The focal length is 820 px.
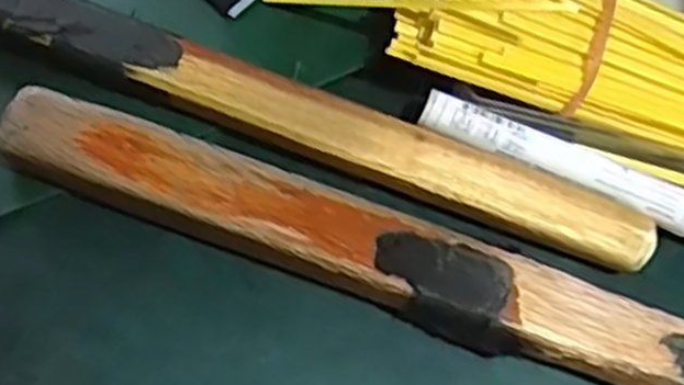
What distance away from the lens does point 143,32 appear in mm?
287

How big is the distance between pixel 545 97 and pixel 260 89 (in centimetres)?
10.0

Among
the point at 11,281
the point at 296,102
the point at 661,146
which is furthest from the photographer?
the point at 661,146

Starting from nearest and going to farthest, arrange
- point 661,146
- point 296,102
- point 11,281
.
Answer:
point 11,281 < point 296,102 < point 661,146

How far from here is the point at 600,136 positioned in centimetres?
32.3

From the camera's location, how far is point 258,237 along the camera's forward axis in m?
0.266

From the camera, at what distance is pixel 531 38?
31.0cm

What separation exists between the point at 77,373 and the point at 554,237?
16.7cm

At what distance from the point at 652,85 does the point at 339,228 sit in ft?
0.417

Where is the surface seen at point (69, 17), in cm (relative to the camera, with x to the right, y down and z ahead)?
(-9.6, -6.2, 28.5)

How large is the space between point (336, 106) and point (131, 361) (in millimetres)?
112

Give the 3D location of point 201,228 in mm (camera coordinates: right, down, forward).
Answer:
(-46, 12, 267)

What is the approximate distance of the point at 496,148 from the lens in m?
0.304

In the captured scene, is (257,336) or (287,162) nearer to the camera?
(257,336)

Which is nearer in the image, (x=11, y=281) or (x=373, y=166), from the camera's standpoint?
(x=11, y=281)

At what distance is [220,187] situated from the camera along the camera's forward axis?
268 mm

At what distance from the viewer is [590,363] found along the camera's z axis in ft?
0.899

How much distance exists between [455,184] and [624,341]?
73 mm

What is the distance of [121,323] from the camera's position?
0.268m

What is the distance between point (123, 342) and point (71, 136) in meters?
0.071

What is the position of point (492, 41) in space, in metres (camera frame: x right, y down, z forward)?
(0.050, -0.051, 0.305)

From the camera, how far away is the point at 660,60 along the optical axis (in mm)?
321
